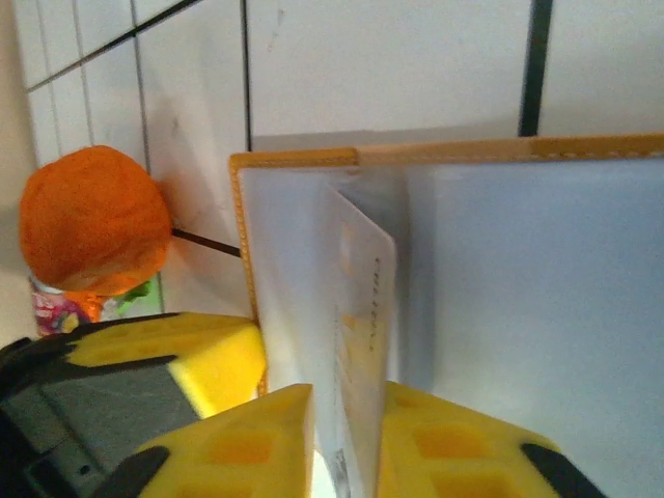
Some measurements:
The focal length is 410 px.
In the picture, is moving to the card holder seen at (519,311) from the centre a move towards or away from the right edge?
towards

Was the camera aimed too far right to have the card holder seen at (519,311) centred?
no

